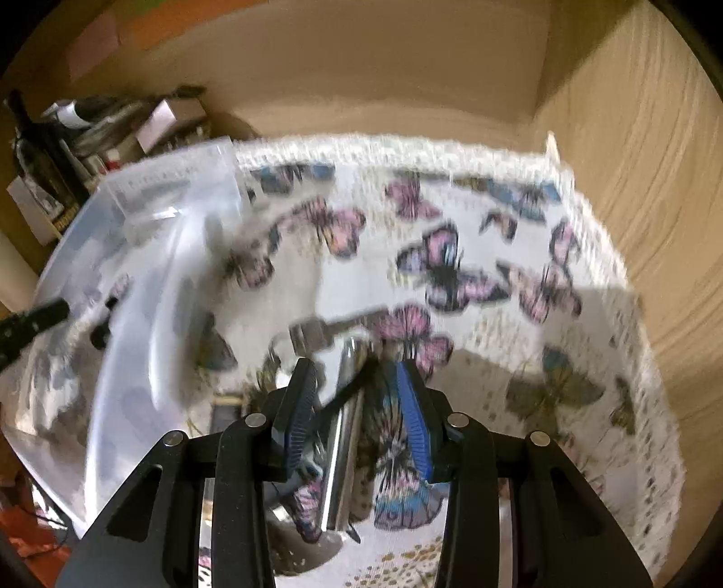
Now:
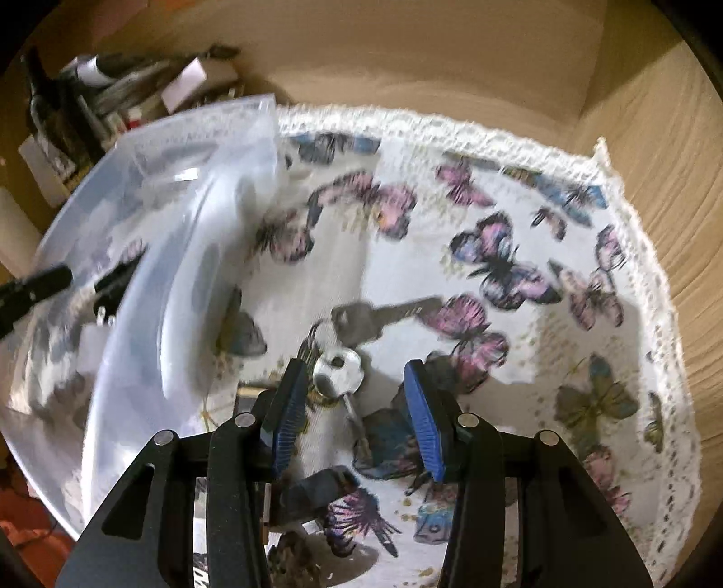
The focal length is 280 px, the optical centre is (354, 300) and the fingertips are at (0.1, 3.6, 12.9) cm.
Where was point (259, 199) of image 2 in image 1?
[226, 233]
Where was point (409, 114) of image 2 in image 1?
[359, 137]
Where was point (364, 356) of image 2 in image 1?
[318, 364]
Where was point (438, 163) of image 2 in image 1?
[388, 182]
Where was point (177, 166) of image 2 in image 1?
[155, 205]
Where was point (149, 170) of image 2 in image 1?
[130, 209]
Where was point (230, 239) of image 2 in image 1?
[202, 271]
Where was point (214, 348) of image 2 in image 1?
[194, 365]
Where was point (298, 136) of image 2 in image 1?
[261, 170]
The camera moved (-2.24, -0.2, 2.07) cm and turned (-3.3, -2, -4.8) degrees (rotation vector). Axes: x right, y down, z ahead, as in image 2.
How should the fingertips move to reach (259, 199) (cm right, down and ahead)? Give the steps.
Same point in image 1: (226, 233)
Lens distortion: too large to triangulate
Estimated depth ≈ 17.6 cm
Right of the camera ≈ -6.6 cm
Down from the camera ≈ -7.0 cm
From the fingertips = (right, down, depth) − fingertips = (-6.6, -7.0, 17.6) − (0.1, 3.6, 12.9) = (-6.7, -10.6, 4.7) cm
Between the fingers? no
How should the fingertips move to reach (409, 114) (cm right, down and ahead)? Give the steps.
Same point in image 1: (359, 137)
Lens distortion: too large to triangulate
Estimated depth ≈ 21.6 cm
Right of the camera ≈ 5.1 cm
Down from the camera ≈ -17.3 cm
From the fingertips = (right, down, depth) − fingertips = (5.1, -17.3, 21.6) − (0.1, 3.6, 12.9) = (5.0, -20.9, 8.7) cm
Between the fingers? no
